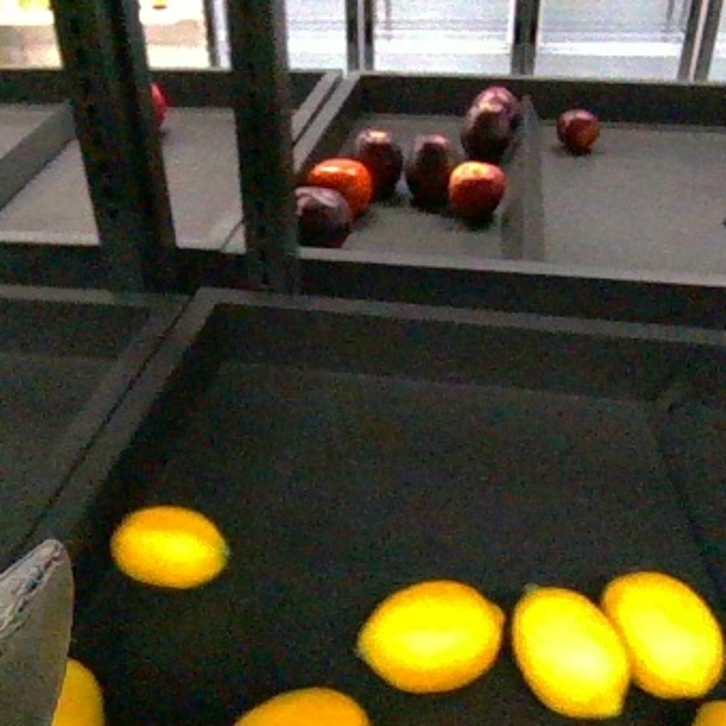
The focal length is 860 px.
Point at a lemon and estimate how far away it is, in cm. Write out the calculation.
Pixel: (431, 637)
Edges: (388, 683), (479, 592)
Apparent span = √((479 − 388)² + (683 − 592)²) = 129 px
Physical span ≈ 8.1 cm
Distance = focal length × physical span ÷ apparent span = 860 × 8.1 ÷ 129 = 54.0 cm
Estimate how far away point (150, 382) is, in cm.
74.0
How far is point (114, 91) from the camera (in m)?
0.765
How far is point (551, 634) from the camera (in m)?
0.512
